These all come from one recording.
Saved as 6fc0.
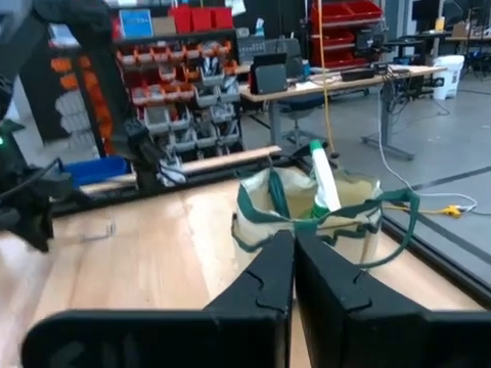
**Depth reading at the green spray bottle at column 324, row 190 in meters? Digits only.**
0.38

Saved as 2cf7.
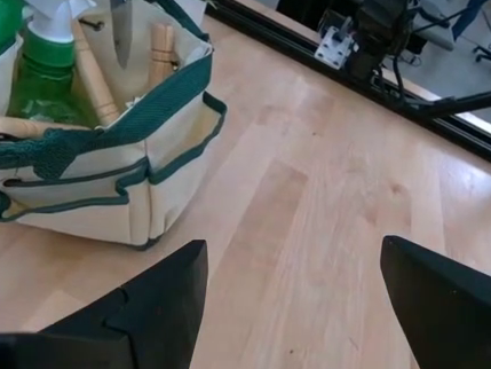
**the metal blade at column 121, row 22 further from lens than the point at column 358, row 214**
No.

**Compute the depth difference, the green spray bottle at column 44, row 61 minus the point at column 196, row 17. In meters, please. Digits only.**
-0.29

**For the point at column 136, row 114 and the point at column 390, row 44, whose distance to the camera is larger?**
point at column 390, row 44

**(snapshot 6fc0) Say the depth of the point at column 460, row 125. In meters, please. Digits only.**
3.60

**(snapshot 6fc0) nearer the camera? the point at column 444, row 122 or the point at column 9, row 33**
point at column 9, row 33

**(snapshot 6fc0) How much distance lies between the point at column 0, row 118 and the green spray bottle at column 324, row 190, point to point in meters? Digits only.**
0.49

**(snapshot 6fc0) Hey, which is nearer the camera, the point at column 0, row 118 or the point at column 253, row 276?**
point at column 253, row 276

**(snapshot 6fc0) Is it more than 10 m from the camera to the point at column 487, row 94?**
No.

